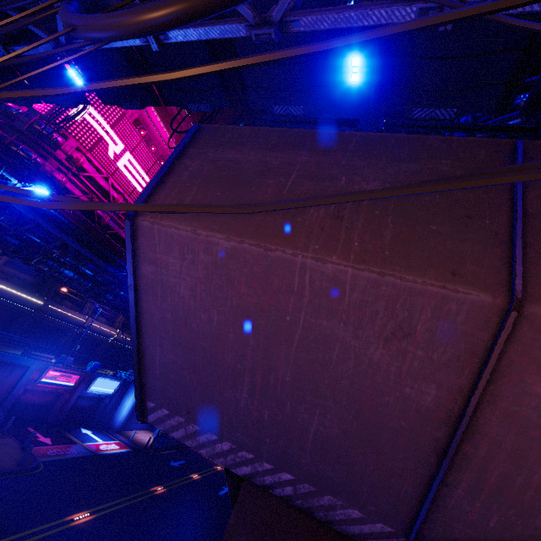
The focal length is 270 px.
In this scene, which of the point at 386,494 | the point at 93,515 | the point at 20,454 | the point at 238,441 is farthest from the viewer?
the point at 20,454

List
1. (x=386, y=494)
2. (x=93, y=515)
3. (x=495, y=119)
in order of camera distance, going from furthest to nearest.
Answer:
(x=93, y=515), (x=495, y=119), (x=386, y=494)

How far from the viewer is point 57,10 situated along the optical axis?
3949 millimetres

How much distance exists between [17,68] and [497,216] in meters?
22.8

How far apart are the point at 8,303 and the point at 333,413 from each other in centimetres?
3028

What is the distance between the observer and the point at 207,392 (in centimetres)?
531

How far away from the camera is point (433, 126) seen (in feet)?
17.4

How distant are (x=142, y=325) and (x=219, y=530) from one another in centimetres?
2168

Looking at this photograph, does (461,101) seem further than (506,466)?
Yes

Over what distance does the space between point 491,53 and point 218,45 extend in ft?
28.1

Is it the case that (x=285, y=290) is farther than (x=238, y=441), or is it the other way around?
(x=238, y=441)

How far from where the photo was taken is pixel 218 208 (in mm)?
1079

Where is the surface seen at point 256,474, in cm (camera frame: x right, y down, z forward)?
(-27, 402, 533)

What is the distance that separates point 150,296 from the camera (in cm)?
529

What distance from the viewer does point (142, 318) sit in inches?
219

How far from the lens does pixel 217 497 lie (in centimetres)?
2389

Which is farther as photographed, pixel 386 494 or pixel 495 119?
pixel 495 119

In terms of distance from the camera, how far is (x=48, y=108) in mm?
23234

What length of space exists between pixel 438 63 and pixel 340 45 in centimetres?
988

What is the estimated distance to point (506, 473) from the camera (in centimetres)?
341

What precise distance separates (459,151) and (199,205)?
4633mm

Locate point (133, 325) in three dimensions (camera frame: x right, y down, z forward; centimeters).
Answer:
(-286, 113, 562)

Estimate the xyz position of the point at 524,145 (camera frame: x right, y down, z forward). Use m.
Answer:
(3.68, -1.81, 3.92)
